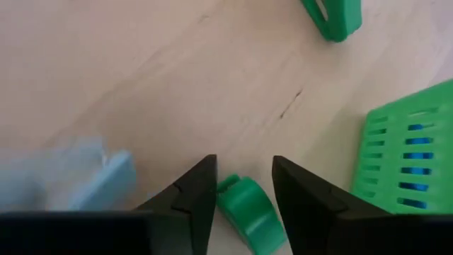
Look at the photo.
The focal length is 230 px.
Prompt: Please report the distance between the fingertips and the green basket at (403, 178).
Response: 74 mm away.

